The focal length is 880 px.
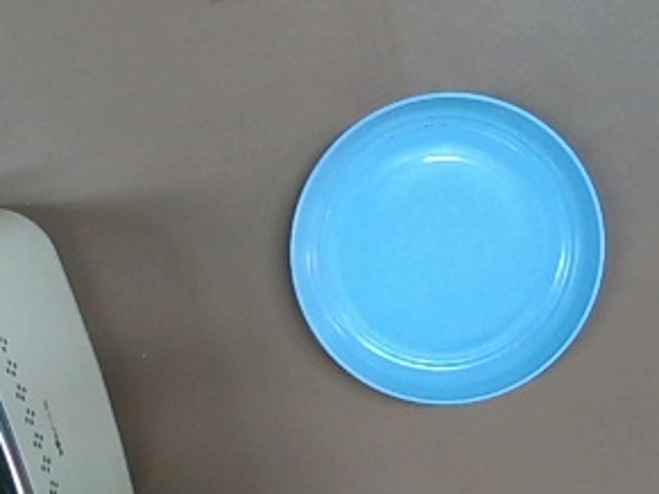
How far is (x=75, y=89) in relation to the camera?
0.563 metres

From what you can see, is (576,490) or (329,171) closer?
(329,171)

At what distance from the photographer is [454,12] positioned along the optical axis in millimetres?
561

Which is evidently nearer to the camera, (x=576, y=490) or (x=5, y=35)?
(x=5, y=35)

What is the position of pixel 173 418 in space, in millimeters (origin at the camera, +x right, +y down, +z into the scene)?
(-106, 116, 590)

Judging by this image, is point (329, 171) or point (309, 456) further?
point (309, 456)

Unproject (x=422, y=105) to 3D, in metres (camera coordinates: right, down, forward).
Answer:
(0.057, -0.087, 0.550)

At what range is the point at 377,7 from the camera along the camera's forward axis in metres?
0.560

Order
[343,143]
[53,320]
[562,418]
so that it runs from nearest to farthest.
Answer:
[53,320], [343,143], [562,418]

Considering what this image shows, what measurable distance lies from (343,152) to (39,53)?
0.203 m

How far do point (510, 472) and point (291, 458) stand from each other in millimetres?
151

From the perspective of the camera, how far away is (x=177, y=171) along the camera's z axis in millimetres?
570

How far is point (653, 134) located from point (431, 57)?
152 millimetres

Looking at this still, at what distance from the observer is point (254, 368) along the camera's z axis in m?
0.587

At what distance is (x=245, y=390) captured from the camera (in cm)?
58.9

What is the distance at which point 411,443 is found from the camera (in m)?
0.595

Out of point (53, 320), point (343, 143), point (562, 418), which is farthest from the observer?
point (562, 418)

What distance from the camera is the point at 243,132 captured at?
56.8 centimetres

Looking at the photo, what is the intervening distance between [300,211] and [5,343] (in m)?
0.199

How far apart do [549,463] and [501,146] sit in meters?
0.219

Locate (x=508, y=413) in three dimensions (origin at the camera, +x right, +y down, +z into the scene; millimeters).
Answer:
(121, 113, 593)

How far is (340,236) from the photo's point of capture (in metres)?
0.565

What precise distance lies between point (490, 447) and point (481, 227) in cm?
15.2
